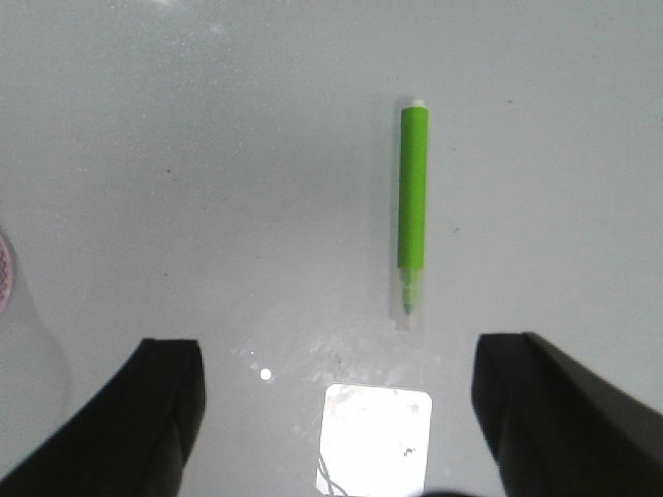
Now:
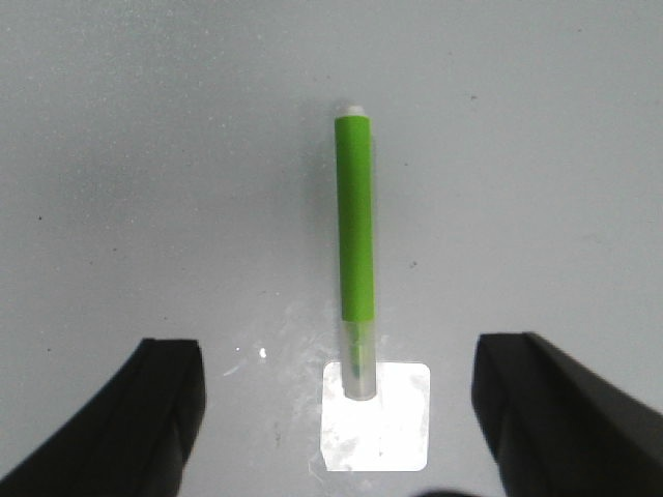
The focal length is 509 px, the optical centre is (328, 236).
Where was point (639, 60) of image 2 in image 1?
[643, 81]
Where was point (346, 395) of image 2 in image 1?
[395, 330]
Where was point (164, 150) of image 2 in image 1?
[266, 125]
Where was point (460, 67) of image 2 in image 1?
[501, 77]
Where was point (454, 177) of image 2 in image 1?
[491, 162]
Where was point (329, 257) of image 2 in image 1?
[389, 218]
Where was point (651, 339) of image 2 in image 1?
[646, 305]
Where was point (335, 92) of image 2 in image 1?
[401, 90]
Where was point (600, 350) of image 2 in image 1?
[603, 311]
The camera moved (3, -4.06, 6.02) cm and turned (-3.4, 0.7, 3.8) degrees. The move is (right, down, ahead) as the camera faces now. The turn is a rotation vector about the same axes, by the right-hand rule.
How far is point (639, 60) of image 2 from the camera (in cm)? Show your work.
Same point in image 1: (643, 81)
Lens distortion: small
Without the rotation = (643, 81) rotated by (3.4, -0.7, -3.8) degrees = (629, 28)
Parallax in y = 28 − 60 = -32 px
Pixels from centre = 28 − 236 = -208 px
Depth = (focal length × move down − pixels from centre × move ahead) ÷ parallax = (509 × (-4.06) − (-208) × 6.02) ÷ (-32) = (-2066.54 − (-1252.16)) ÷ (-32) = -814.38 ÷ (-32) = 25.4 cm
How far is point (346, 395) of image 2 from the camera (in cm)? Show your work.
Same point in image 1: (395, 330)
Lens distortion: small
Without the rotation = (395, 330) rotated by (3.4, -0.7, -3.8) degrees = (393, 295)
Parallax in y = 295 − 395 = -100 px
Pixels from centre = 295 − 236 = 59 px
Depth = (focal length × move down − pixels from centre × move ahead) ÷ parallax = (509 × (-4.06) − 59 × 6.02) ÷ (-100) = (-2066.54 − 355.18) ÷ (-100) = -2421.72 ÷ (-100) = 24.2 cm
